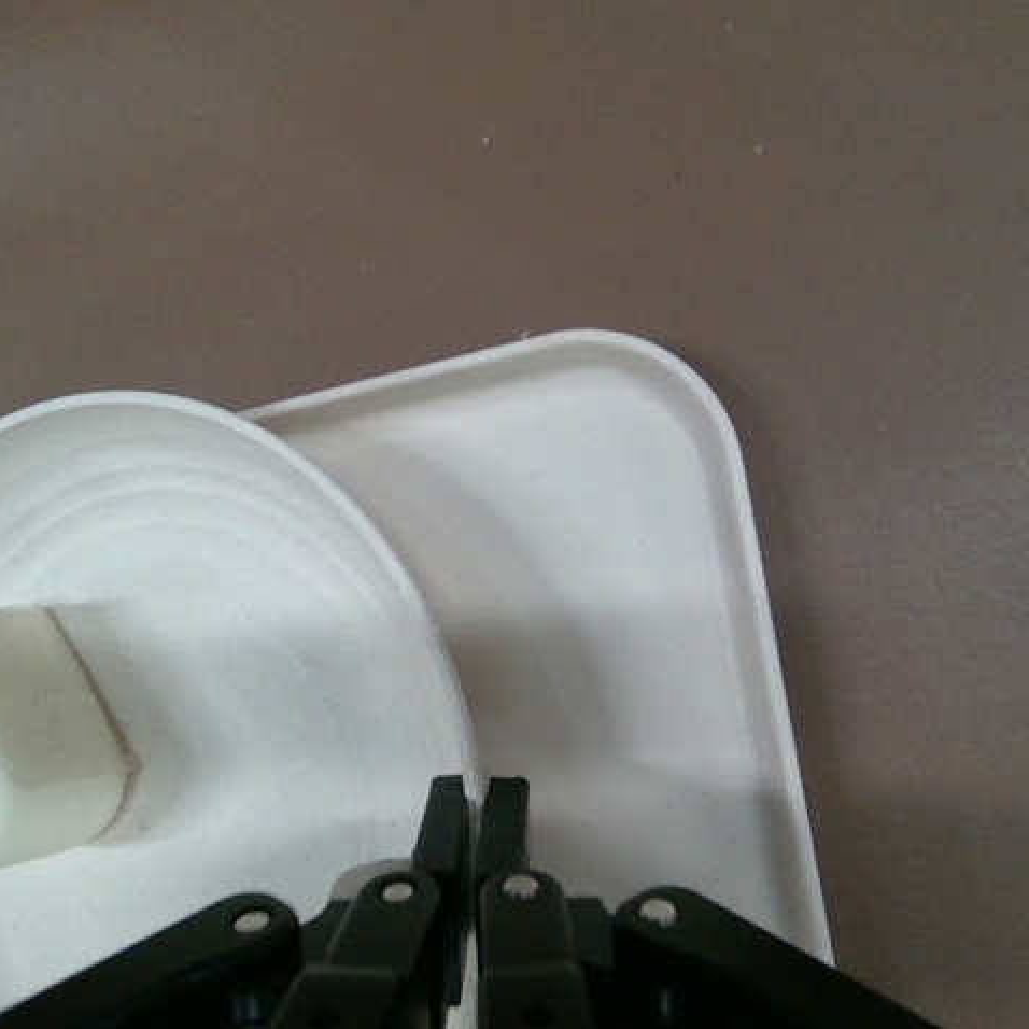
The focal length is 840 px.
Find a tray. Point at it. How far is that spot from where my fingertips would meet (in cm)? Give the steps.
Where the fingertips would meet: at (480, 823), depth ≈ 16.4 cm
Tray: at (552, 478), depth ≈ 17.8 cm
Forward = object depth − fingertip depth = 17.8 − 16.4 = 1.4 cm
Right of the fingertips ≈ 1.4 cm
Down from the fingertips ≈ -6.9 cm
Total distance = √(forward² + right² + down²) = √(1.4² + 1.4² + (-6.9)²) = 7.2 cm
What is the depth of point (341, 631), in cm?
18.2
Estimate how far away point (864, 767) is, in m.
0.16
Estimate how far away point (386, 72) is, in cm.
20.9
